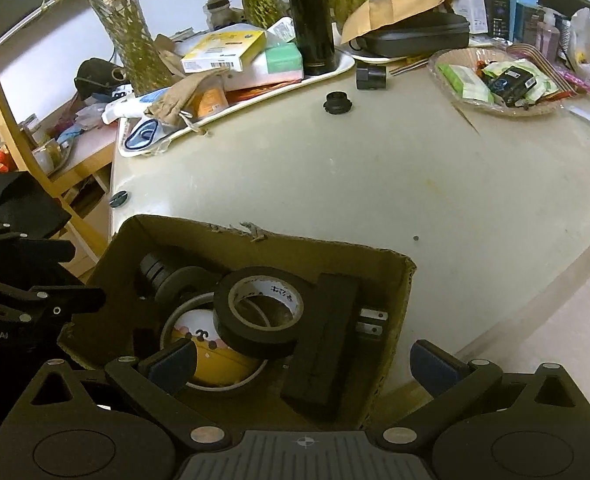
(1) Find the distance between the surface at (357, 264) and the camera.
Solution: 0.210 meters.
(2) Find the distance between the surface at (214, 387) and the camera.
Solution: 0.204 meters.
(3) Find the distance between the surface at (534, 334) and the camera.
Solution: 0.226 meters.
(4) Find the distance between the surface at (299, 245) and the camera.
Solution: 0.219 meters.
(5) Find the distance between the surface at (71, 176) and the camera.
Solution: 0.732 meters.
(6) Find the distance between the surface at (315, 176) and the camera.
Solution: 0.365 meters.
